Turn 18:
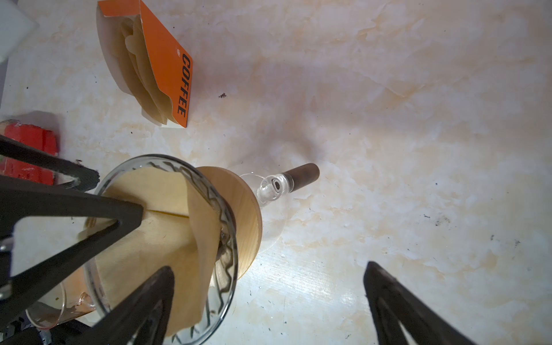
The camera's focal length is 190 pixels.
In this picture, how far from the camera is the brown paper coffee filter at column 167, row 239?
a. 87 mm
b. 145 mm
b
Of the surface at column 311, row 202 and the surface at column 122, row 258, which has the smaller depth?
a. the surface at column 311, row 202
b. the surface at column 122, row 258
b
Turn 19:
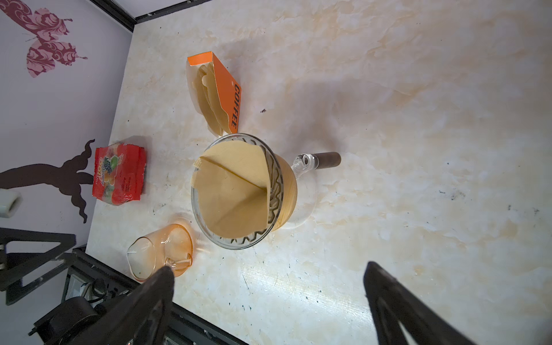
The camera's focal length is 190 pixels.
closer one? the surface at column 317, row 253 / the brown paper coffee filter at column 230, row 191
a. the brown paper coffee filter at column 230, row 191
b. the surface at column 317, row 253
a
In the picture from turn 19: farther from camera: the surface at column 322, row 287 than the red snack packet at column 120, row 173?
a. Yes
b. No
b
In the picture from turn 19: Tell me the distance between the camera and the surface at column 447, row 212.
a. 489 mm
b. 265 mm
b
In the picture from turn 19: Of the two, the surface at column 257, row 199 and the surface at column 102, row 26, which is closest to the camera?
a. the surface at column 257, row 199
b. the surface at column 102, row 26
a
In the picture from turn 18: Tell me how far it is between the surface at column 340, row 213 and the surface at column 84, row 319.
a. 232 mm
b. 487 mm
b
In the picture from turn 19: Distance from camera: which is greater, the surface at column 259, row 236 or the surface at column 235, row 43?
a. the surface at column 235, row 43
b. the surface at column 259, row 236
a
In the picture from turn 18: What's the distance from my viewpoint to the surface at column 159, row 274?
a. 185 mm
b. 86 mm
b
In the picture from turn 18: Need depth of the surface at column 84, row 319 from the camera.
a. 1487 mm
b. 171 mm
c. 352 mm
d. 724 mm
c
